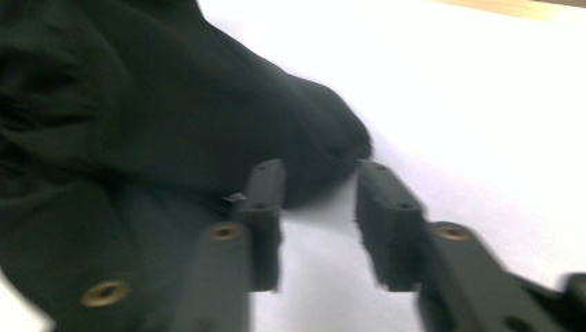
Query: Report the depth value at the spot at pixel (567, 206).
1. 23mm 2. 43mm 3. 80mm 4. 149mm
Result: 4. 149mm
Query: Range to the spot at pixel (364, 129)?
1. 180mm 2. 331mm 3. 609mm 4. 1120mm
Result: 1. 180mm
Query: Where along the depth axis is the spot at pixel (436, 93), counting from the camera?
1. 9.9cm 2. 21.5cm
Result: 2. 21.5cm
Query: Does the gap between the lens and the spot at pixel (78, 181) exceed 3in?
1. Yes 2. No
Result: 1. Yes
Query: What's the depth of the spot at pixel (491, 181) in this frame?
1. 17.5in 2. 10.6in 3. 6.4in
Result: 3. 6.4in
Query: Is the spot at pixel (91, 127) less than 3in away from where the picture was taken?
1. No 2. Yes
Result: 1. No
